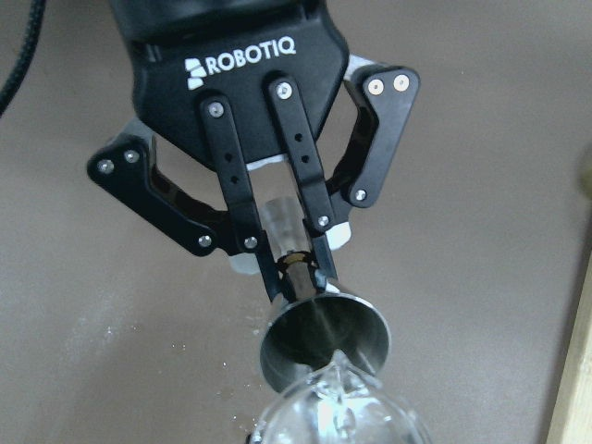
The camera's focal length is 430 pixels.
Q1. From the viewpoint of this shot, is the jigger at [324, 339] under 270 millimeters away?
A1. yes

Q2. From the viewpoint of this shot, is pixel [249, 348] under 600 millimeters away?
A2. yes

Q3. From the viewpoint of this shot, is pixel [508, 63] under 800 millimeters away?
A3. yes

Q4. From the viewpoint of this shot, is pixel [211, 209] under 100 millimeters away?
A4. no

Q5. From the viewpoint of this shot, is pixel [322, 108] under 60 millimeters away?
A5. no

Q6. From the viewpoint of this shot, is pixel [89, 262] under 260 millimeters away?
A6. no

